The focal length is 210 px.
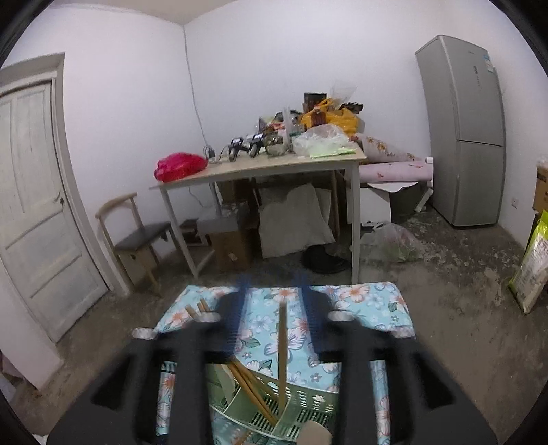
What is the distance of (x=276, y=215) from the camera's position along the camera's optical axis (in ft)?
4.682

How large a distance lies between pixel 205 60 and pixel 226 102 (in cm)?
66.3

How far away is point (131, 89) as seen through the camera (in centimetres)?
128.0

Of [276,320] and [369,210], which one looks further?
[369,210]

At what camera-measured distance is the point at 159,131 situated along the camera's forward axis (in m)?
1.682

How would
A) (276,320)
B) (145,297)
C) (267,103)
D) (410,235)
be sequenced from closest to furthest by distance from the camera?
(276,320) → (410,235) → (145,297) → (267,103)

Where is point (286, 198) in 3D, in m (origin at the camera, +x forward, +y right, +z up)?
(1.470, 0.108, 0.196)

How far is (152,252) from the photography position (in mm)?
1615

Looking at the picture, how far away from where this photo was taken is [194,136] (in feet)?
7.089

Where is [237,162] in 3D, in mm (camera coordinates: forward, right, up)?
(1214, -201, 383)

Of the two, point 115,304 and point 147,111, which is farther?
point 147,111

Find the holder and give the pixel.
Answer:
(241, 407)

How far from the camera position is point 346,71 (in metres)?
1.513

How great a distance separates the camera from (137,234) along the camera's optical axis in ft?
4.347

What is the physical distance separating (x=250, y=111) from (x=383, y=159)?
141.4 cm

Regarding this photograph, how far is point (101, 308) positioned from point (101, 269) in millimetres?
334

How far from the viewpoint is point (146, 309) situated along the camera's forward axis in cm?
117.6

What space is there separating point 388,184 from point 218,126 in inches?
73.73
